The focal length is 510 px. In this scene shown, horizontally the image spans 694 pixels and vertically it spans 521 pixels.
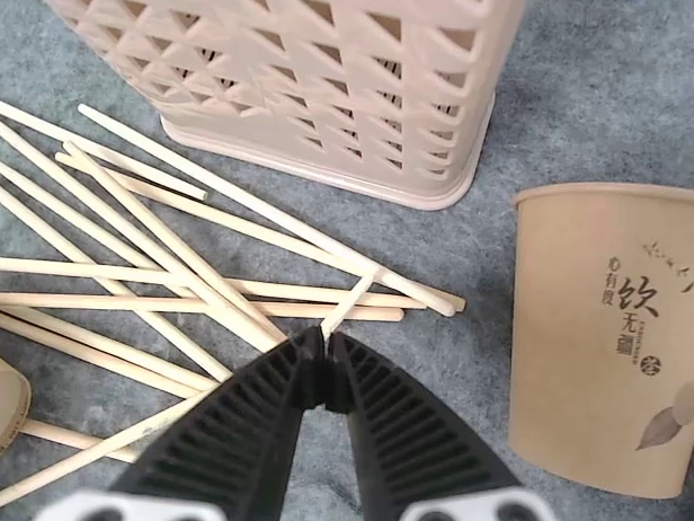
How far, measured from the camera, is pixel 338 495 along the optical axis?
0.20 m

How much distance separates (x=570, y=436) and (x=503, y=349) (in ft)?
0.18

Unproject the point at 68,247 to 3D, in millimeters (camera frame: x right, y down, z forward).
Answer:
(-127, -6, 235)

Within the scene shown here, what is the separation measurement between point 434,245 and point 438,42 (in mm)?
112

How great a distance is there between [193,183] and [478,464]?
0.19 metres

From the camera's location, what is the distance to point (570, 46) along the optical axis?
0.731ft

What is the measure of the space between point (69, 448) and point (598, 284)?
0.21m

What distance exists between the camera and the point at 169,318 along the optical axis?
0.732ft

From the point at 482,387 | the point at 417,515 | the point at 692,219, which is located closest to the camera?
the point at 417,515

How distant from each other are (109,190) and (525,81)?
0.613ft

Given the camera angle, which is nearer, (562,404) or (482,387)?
(562,404)

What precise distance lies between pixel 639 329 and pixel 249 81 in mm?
135

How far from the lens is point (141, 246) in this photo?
0.745ft

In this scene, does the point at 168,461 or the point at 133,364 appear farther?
the point at 133,364

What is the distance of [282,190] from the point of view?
22.7 centimetres

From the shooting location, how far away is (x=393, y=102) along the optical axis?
148mm

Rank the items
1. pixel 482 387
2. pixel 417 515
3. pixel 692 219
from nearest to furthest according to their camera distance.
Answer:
1. pixel 417 515
2. pixel 692 219
3. pixel 482 387

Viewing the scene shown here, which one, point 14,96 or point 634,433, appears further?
point 14,96

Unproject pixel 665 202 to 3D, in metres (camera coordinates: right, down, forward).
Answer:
(0.086, -0.016, 0.139)

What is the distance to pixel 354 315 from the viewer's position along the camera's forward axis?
208 mm

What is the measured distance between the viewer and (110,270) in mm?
227

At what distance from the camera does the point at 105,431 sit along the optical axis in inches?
8.50

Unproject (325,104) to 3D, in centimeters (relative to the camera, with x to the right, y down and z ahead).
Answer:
(-0.7, -4.8, 15.7)
